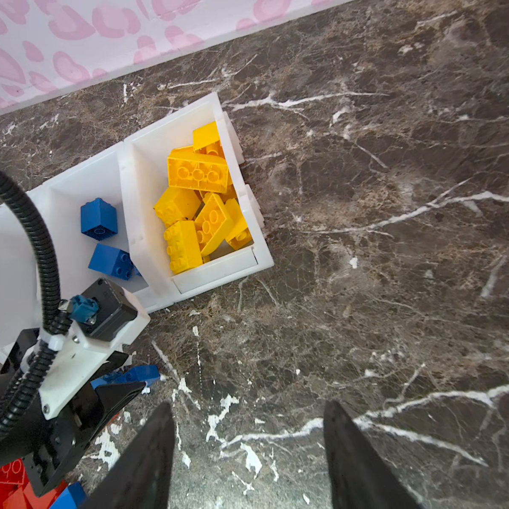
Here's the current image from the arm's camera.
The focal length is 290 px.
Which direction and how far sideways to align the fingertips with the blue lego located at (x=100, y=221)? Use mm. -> Maybe 189mm to the left.
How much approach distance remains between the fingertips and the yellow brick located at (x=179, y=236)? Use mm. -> 214mm forward.
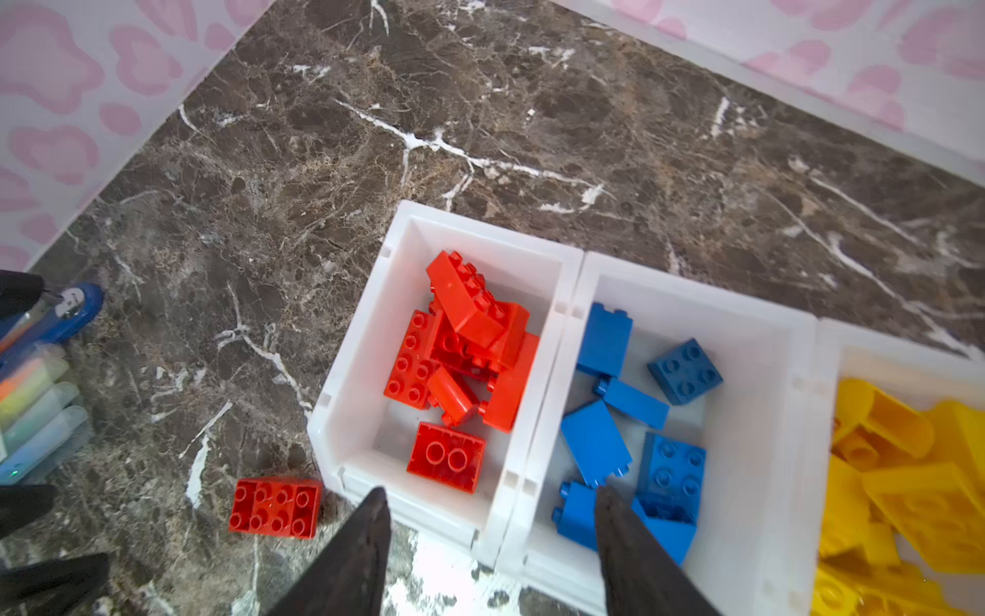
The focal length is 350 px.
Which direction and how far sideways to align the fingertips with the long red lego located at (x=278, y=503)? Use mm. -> Maybe 148mm to the left.
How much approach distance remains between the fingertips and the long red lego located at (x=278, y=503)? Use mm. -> 95mm forward.
